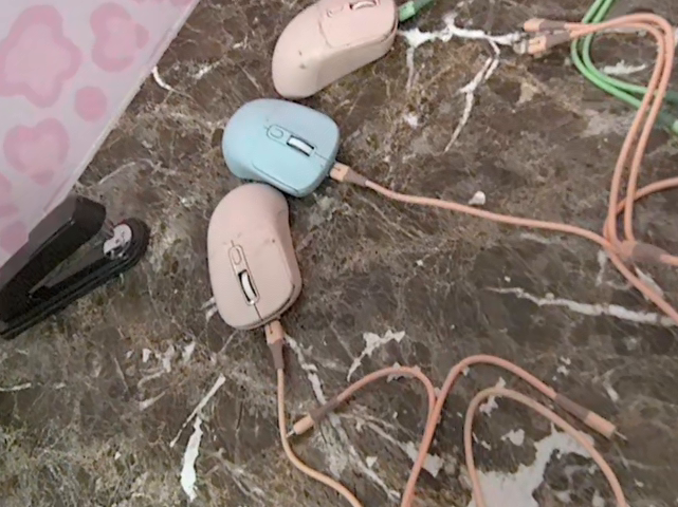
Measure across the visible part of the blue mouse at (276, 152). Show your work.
Real span ≈ 5.7 cm
Edge pixels: (266, 183), (294, 103)
Apparent span = sqrt((294 - 266)^2 + (183 - 103)^2) = 85 px
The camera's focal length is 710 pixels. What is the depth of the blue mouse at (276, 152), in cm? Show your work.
Depth = focal length * real span / apparent span = 710 * 5.7 / 85 = 47.6 cm
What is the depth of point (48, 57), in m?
0.676
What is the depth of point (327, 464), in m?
0.416
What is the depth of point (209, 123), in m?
0.593
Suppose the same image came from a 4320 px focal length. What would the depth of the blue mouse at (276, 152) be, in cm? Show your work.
Depth = focal length * real span / apparent span = 4320 * 5.7 / 85 = 289.7 cm
